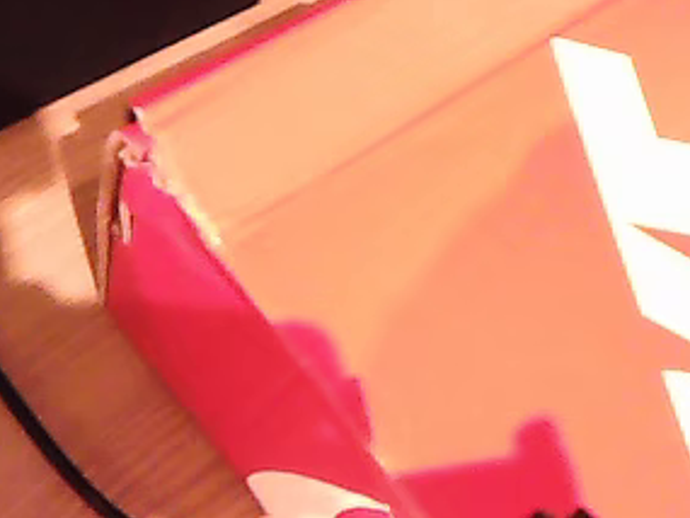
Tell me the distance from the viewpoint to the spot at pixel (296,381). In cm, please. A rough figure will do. Approximately 23 centimetres.
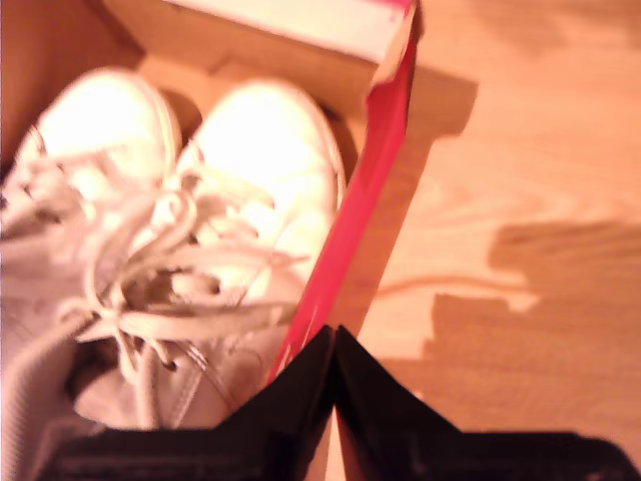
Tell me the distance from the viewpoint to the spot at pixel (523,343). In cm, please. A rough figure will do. Approximately 24 centimetres.
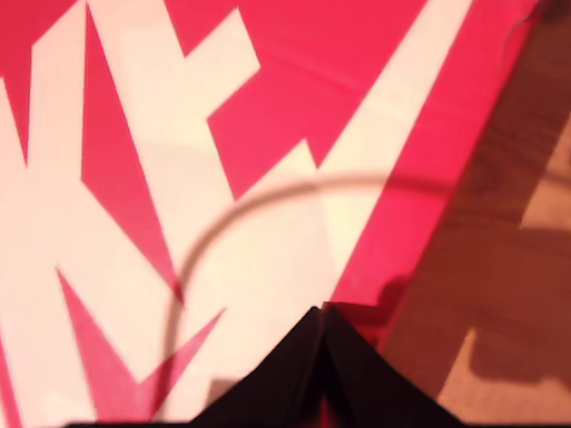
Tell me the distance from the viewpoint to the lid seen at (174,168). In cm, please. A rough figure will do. Approximately 15 centimetres.
